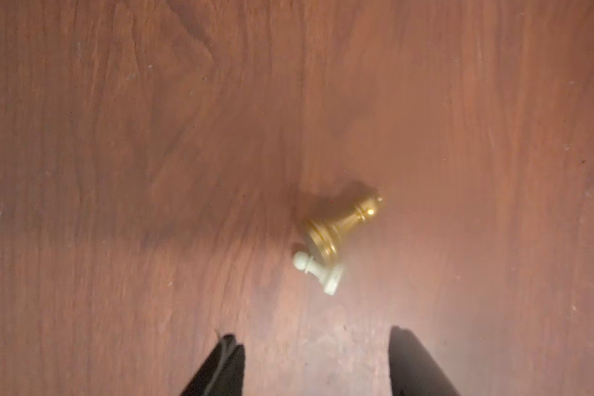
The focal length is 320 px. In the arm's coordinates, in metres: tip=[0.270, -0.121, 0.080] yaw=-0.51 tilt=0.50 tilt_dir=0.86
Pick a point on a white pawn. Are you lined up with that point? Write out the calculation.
White pawn: pixel (328, 276)
Going straight down, the gripper lands at: (308, 265)
Gap right in the image ≈ 0.009 m
Gap up in the image ≈ -0.003 m
Image right, in the arm's axes = (cos(yaw), sin(yaw)) = (cos(-0.51), sin(-0.51)) = (0.873, -0.488)
Image up, in the arm's axes = (-sin(yaw), cos(yaw)) = (0.488, 0.873)
Move = gap right · image right + gap up · image up = 0.009 · (0.873, -0.488) + (-0.003) · (0.488, 0.873) = (0.006, -0.007) m
Target = tip + move = (0.270, -0.121) + (0.006, -0.007) = (0.276, -0.128) m
Distance to move = √(0.006² + (-0.007)²) = 0.009 m
Lined up (within 0.02 m)? 0.009 < 0.02, so yes
